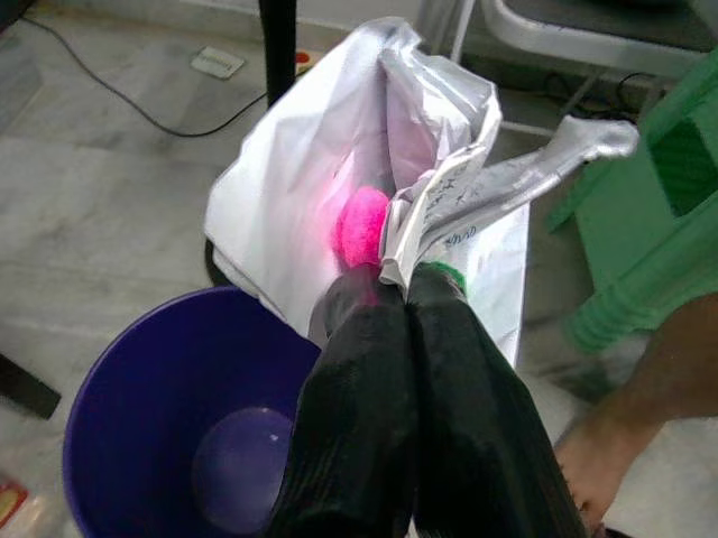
nearer the camera? point (637, 270) or the crumpled white plastic bag located at (327, 168)
A) point (637, 270)
B) the crumpled white plastic bag located at (327, 168)
Answer: B
nearer the camera? point (269, 66) or point (587, 239)
A) point (269, 66)
B) point (587, 239)
Answer: A
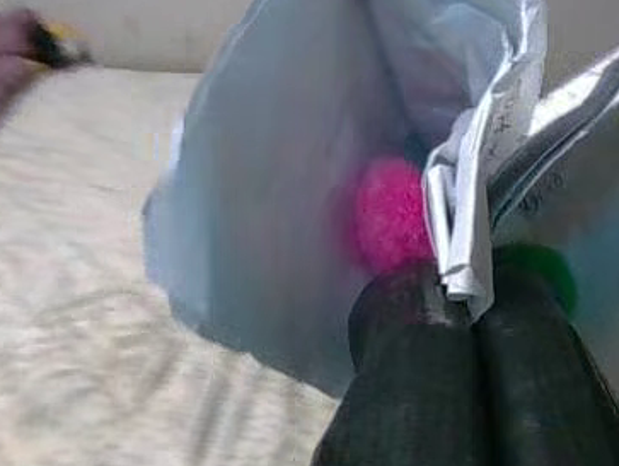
nearer the camera? point (408, 340) or point (239, 424)
A) point (408, 340)
B) point (239, 424)
Answer: A
nearer the camera? point (220, 413) or point (338, 45)
A) point (220, 413)
B) point (338, 45)
Answer: B
